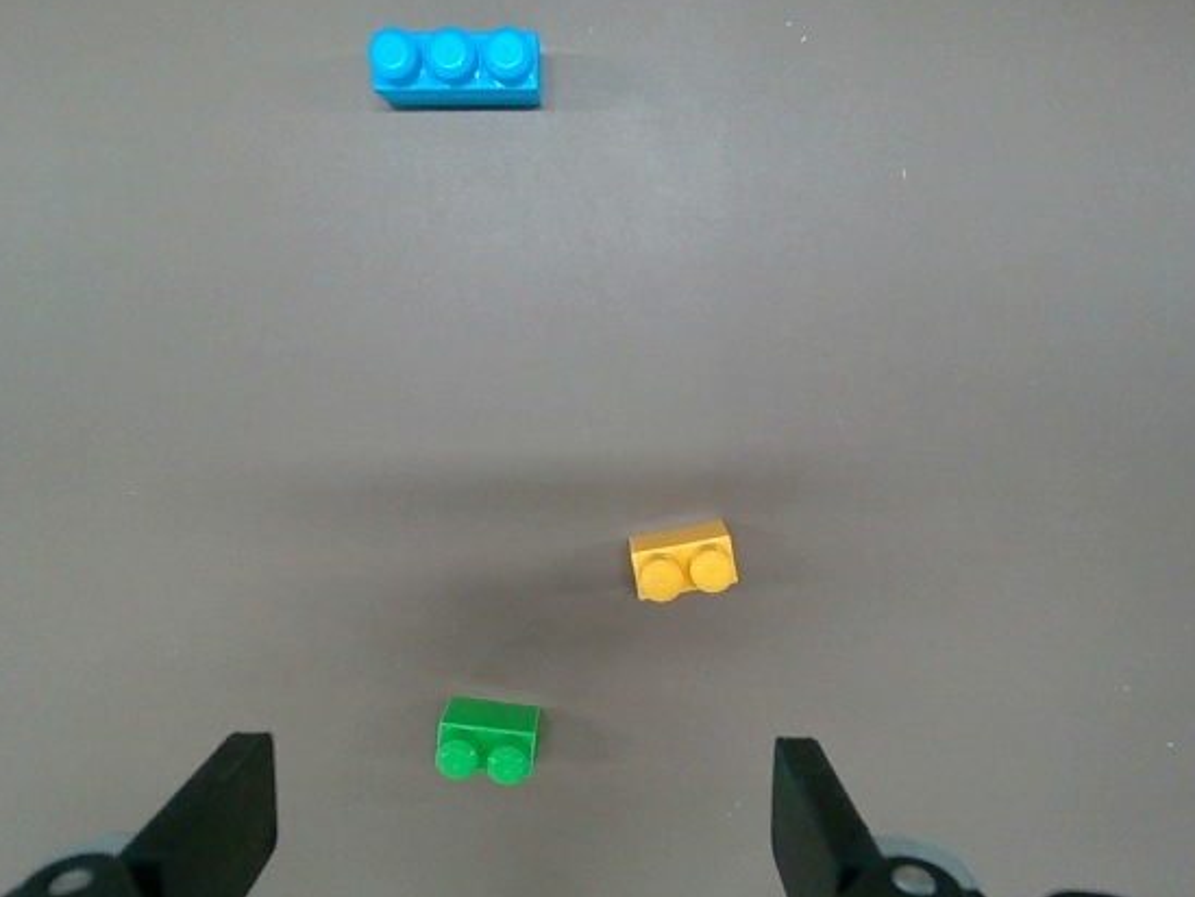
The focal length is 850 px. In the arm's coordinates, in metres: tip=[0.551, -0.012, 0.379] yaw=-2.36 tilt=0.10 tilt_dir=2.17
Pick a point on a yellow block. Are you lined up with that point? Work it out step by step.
Yellow block: pixel (684, 558)
Going straight down, the gripper lands at: (576, 423)
Offset right in the picture ≈ 0.066 m
Offset up in the picture ≈ -0.075 m
Picture right, in the arm's axes = (cos(yaw), sin(yaw)) = (cos(-2.36), sin(-2.36)) = (-0.710, -0.704)
Picture up, in the arm's axes = (-sin(yaw), cos(yaw)) = (0.704, -0.710)
Move = offset right · picture right + offset up · picture up = 0.066 · (-0.710, -0.704) + (-0.075) · (0.704, -0.710) = (-0.100, 0.007) m
New position = tip + move = (0.551, -0.012) + (-0.100, 0.007) = (0.451, -0.005) m
Distance to move = √((-0.100)² + 0.007²) = 0.100 m
Lined up (within 0.02 m)? 0.100 ≥ 0.02, so no
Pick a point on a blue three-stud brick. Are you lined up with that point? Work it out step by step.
Blue three-stud brick: pixel (423, 68)
Going straight down, the gripper lands at: (576, 423)
Offset right in the picture ≈ -0.081 m
Offset up in the picture ≈ 0.209 m
Picture right, in the arm's axes = (cos(yaw), sin(yaw)) = (cos(-2.36), sin(-2.36)) = (-0.710, -0.704)
Picture up, in the arm's axes = (-sin(yaw), cos(yaw)) = (0.704, -0.710)
Move = offset right · picture right + offset up · picture up = -0.081 · (-0.710, -0.704) + 0.209 · (0.704, -0.710) = (0.205, -0.091) m
New position = tip + move = (0.551, -0.012) + (0.205, -0.091) = (0.756, -0.103) m
Distance to move = √(0.205² + (-0.091)²) = 0.224 m
Lined up (within 0.02 m)? 0.224 ≥ 0.02, so no
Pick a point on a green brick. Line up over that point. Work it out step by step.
Green brick: pixel (484, 732)
Going straight down, the gripper lands at: (576, 423)
Offset right in the picture ≈ -0.061 m
Offset up in the picture ≈ -0.193 m
Picture right, in the arm's axes = (cos(yaw), sin(yaw)) = (cos(-2.36), sin(-2.36)) = (-0.710, -0.704)
Picture up, in the arm's axes = (-sin(yaw), cos(yaw)) = (0.704, -0.710)
Move = offset right · picture right + offset up · picture up = -0.061 · (-0.710, -0.704) + (-0.193) · (0.704, -0.710) = (-0.093, 0.180) m
New position = tip + move = (0.551, -0.012) + (-0.093, 0.180) = (0.458, 0.168) m
Distance to move = √((-0.093)² + 0.180²) = 0.203 m
Lined up before moving (within 0.02 m)? 0.203 ≥ 0.02, so no
